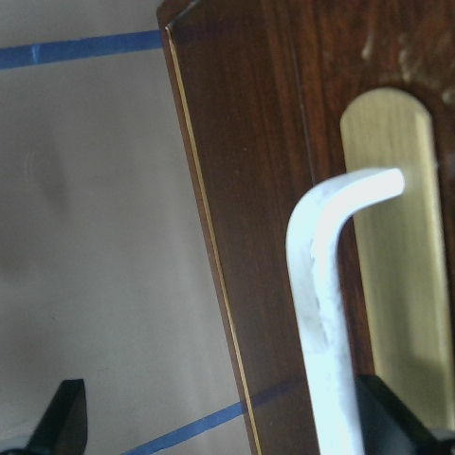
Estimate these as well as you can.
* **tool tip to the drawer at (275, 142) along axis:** 2 cm
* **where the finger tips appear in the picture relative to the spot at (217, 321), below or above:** below
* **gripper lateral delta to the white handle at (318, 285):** 2 cm right
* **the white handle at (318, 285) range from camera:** 11 cm
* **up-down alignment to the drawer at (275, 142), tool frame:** 9 cm up
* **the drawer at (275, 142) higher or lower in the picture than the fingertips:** higher
